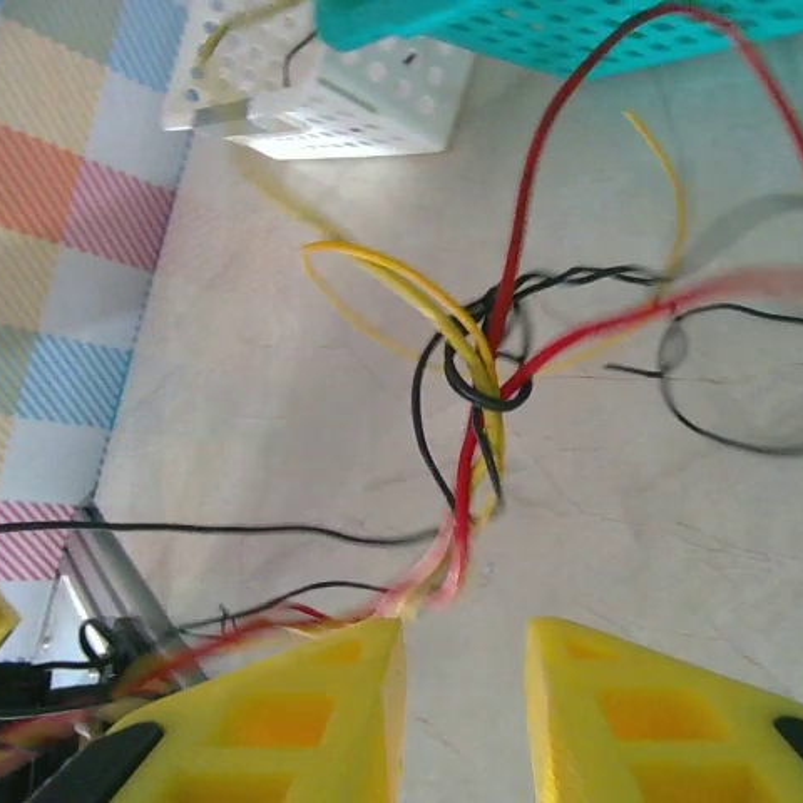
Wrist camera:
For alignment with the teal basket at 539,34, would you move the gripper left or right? right
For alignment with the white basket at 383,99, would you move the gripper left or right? left
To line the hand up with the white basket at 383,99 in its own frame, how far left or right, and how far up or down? left by 3 centimeters / up by 7 centimeters
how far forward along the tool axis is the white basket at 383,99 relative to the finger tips 26 centimeters
